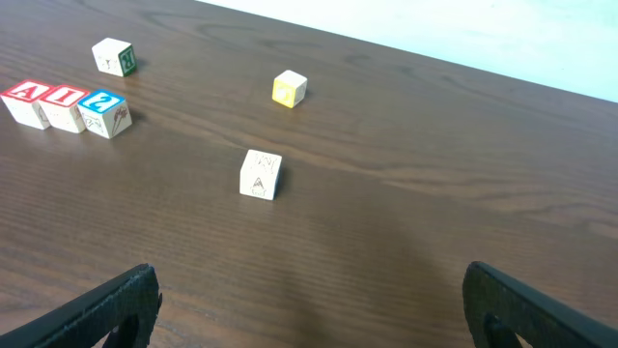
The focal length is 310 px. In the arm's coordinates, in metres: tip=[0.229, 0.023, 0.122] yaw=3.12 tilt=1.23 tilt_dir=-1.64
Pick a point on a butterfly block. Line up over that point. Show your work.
Butterfly block: pixel (103, 107)
Where the gripper would land: below the picture
Offset right in the picture ≈ -0.175 m
Offset up in the picture ≈ 0.201 m
Picture right, in the arm's axes = (cos(yaw), sin(yaw)) = (cos(3.12), sin(3.12)) = (-1.000, 0.022)
Picture up, in the arm's axes = (-sin(yaw), cos(yaw)) = (-0.022, -1.000)
Move = offset right × picture right + offset up × picture up = -0.175 × (-1.000, 0.022) + 0.201 × (-0.022, -1.000) = (0.171, -0.205) m
New position = tip + move = (0.229, 0.023) + (0.171, -0.205) = (0.400, -0.182) m
Length of the move = √(0.171² + (-0.205)²) = 0.267 m
Lined up already (within 0.02 m)? 0.267 ≥ 0.02, so no
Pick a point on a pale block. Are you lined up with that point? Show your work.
Pale block: pixel (22, 96)
Where the gripper would land: below the picture
Offset right in the picture ≈ -0.244 m
Offset up in the picture ≈ 0.201 m
Picture right, in the arm's axes = (cos(yaw), sin(yaw)) = (cos(3.12), sin(3.12)) = (-1.000, 0.022)
Picture up, in the arm's axes = (-sin(yaw), cos(yaw)) = (-0.022, -1.000)
Move = offset right × picture right + offset up × picture up = -0.244 × (-1.000, 0.022) + 0.201 × (-0.022, -1.000) = (0.240, -0.206) m
New position = tip + move = (0.229, 0.023) + (0.240, -0.206) = (0.469, -0.183) m
Length of the move = √(0.240² + (-0.206)²) = 0.316 m
Lined up (within 0.02 m)? 0.316 ≥ 0.02, so no
